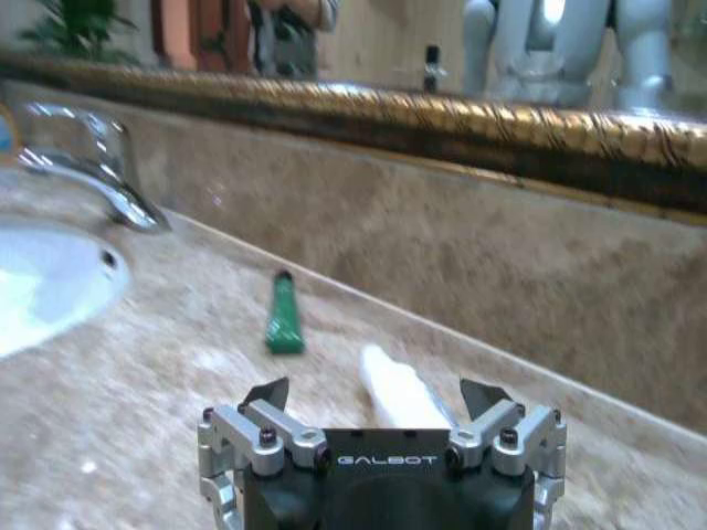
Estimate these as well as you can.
Query: What depth does the camera see the small green tube located at (284, 315) at? No need to be exact.
Result: 35 centimetres.
Query: which of the surface at (133, 274) and the chrome faucet located at (95, 166) does the camera see from farther away
Result: The chrome faucet located at (95, 166).
Query: Tell me the distance between the camera and the surface at (583, 279). No need to be exact.
Result: 31 centimetres.
Query: If you measured straight from the small green tube located at (284, 315) to the chrome faucet located at (95, 166) with a ruler, what would you get? No need to be exact.
Result: 38 centimetres.
Query: depth from camera for the surface at (85, 82)
No need to be exact.
Result: 69 centimetres.
Query: 180 centimetres: is the surface at (486, 41) farther than that from the camera?
Result: No.
Query: depth check: the surface at (647, 350) vs the surface at (86, 248), which is farther
Result: The surface at (86, 248).
Query: So how far away from us is the surface at (506, 29) in this picture? No need to be exact.
Result: 99 centimetres.
